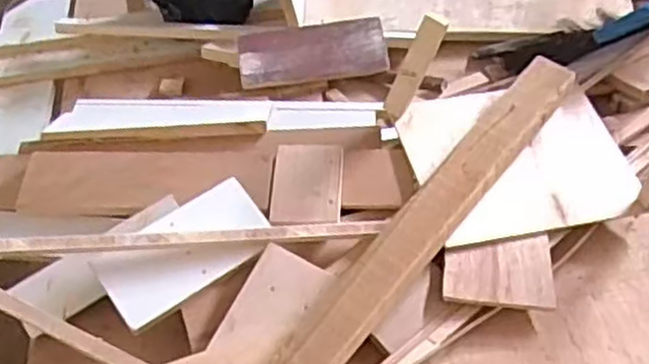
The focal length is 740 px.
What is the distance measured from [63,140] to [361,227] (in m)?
0.41

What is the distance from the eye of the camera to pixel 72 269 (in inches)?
33.19

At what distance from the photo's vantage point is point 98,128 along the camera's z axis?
0.98 meters

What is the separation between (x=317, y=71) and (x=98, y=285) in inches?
18.53

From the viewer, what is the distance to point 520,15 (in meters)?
1.22

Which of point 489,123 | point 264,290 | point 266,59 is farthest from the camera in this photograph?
point 266,59

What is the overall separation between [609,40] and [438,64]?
0.853ft

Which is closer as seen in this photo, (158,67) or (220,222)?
(220,222)

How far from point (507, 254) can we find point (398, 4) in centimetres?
55.0

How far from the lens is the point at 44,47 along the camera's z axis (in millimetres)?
1270

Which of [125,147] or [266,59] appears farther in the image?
[266,59]

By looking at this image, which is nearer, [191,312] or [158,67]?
[191,312]

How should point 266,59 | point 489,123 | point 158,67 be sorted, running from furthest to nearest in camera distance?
point 158,67 → point 266,59 → point 489,123

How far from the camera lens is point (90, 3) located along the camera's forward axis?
1421mm

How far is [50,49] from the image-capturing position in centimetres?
126.7

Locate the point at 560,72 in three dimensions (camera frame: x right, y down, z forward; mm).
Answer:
(298, -139, 945)

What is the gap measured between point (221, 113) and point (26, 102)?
37.4cm

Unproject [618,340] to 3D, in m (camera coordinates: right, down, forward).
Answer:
(0.315, 0.171, 0.802)

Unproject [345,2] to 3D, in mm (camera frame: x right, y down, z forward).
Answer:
(35, -301, 1245)

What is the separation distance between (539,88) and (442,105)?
4.81 inches

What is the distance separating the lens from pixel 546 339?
31.66 inches

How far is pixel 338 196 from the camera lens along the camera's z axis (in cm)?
89.0

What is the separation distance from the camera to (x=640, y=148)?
0.96 m
